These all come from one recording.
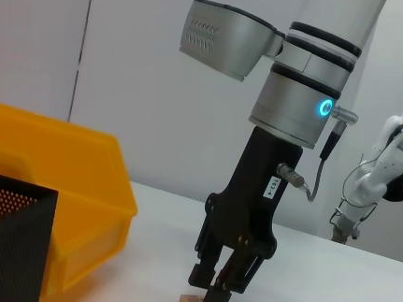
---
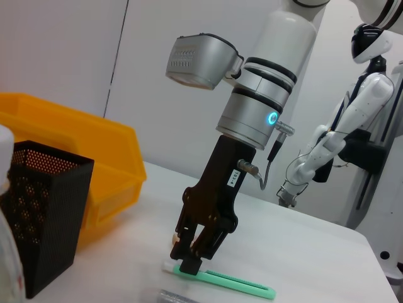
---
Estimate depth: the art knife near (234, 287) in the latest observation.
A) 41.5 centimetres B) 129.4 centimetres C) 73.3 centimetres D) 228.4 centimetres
A
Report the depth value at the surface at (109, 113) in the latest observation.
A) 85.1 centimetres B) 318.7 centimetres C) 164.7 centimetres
A
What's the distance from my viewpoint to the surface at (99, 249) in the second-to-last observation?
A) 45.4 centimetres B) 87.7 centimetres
A
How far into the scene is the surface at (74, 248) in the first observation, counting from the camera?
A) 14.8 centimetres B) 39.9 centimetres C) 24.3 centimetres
B
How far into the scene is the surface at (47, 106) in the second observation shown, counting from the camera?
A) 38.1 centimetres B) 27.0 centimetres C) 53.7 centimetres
C
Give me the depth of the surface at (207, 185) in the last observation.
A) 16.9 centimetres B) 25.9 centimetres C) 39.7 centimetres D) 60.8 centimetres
C
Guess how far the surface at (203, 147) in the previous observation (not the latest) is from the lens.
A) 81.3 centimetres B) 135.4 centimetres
A
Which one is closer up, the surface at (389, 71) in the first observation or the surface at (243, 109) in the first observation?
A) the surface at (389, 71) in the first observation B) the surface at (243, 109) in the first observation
B
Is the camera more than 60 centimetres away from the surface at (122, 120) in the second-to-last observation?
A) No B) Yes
B
